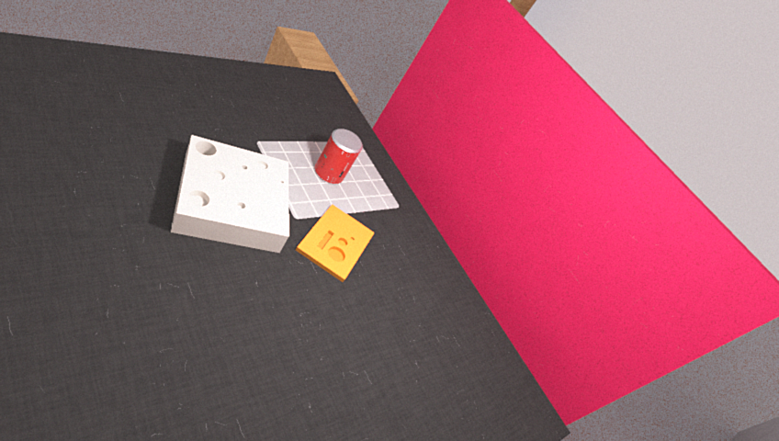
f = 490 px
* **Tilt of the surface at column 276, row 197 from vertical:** 90 degrees
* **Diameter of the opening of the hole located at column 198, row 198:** 1.5 inches
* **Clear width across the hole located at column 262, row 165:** 0.9 inches
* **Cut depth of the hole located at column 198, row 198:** 0.6 inches
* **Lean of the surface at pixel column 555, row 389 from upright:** 0 degrees
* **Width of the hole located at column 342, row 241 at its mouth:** 0.8 inches
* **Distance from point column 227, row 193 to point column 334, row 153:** 10.5 inches
